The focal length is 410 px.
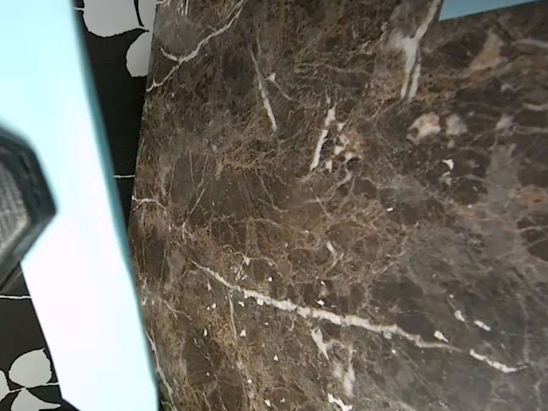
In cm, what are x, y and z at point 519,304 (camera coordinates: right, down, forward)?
(9.1, 3.7, 19.6)

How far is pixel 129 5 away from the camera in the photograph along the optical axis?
62.4cm

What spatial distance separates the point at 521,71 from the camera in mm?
204

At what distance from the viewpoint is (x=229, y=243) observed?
37.4cm

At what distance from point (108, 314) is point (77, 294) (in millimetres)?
12

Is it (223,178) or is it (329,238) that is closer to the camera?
(329,238)

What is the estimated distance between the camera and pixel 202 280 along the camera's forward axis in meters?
0.413

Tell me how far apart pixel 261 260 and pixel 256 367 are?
0.078 metres

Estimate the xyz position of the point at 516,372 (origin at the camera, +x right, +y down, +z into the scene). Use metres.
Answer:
(0.089, 0.062, 0.194)

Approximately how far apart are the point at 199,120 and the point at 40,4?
39.2cm

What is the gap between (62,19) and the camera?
60 mm

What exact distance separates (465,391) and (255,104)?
23.8cm

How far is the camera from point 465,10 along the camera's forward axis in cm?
22.4

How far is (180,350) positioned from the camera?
44.4 centimetres

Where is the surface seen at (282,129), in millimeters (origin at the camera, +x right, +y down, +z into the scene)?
(2, -53, 326)

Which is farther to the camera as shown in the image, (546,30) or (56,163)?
(546,30)

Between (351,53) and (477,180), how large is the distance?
0.108 metres

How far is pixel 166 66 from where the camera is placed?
546 mm

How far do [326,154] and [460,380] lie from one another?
0.137m

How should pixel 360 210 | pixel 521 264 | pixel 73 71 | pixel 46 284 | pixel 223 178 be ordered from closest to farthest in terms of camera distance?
pixel 73 71 → pixel 46 284 → pixel 521 264 → pixel 360 210 → pixel 223 178

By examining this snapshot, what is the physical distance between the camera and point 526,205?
197mm

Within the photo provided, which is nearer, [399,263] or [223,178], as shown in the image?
[399,263]

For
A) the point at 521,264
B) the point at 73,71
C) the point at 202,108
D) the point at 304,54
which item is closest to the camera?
the point at 73,71
